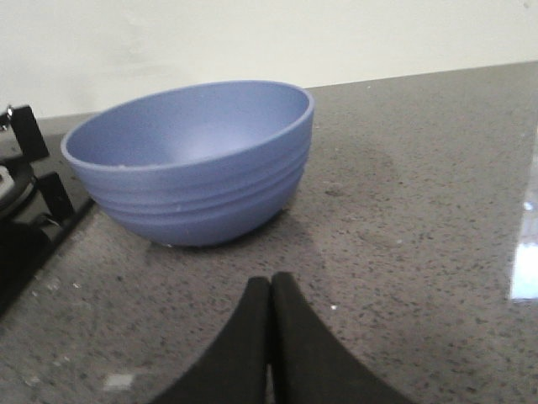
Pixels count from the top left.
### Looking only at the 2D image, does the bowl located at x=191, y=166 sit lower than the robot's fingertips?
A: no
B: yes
A: no

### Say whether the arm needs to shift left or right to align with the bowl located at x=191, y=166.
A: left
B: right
A: left

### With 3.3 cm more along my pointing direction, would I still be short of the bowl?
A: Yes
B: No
A: Yes

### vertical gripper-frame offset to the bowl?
up: 1.8 cm

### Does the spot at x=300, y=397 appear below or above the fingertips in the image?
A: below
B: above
A: below

